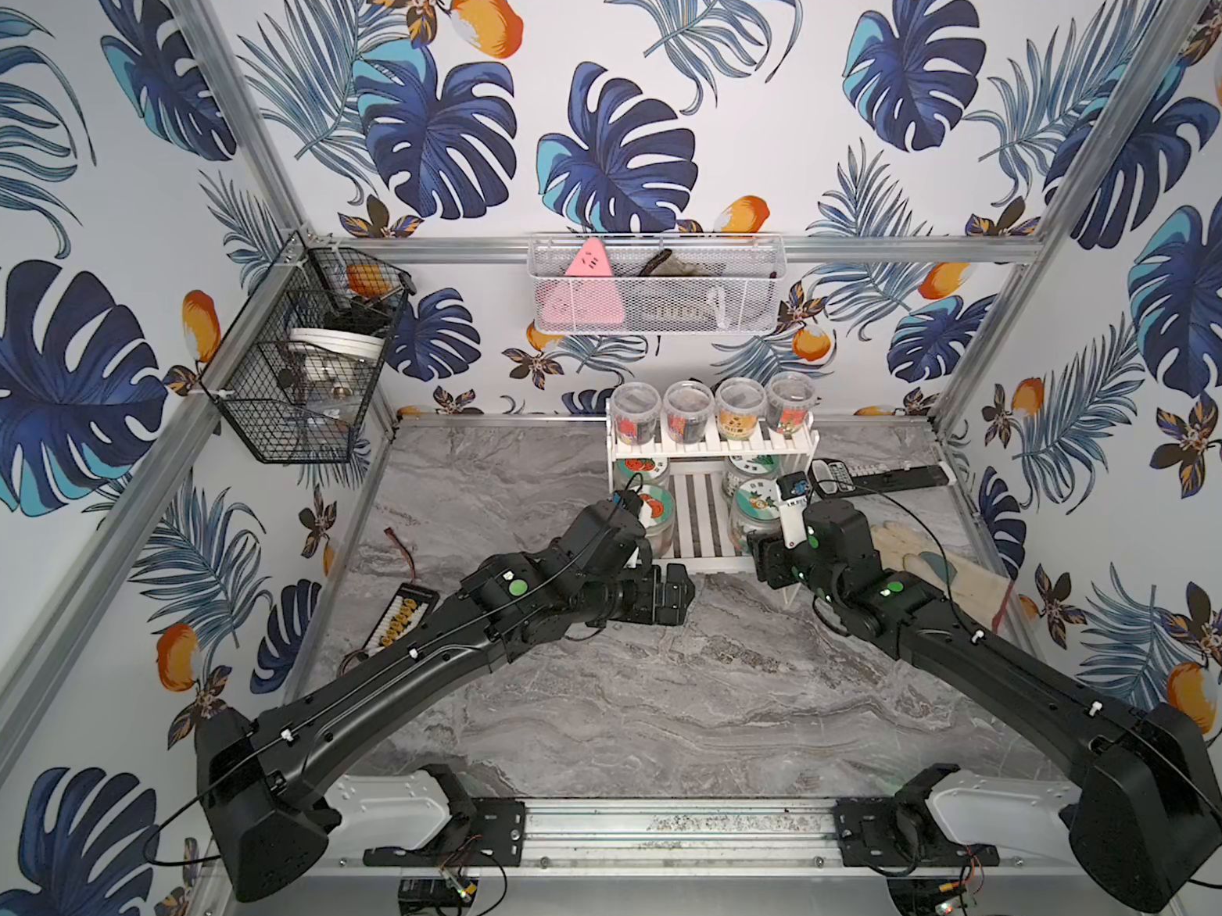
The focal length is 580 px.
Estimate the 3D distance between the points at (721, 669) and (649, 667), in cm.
11.2
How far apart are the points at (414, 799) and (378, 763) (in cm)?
26.1
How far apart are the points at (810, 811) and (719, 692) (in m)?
0.192
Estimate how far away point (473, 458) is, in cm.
117.4
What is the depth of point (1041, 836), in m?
0.512
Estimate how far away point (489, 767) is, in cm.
81.6
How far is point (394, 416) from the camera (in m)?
1.257
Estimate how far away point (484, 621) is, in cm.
47.3
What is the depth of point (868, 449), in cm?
120.0
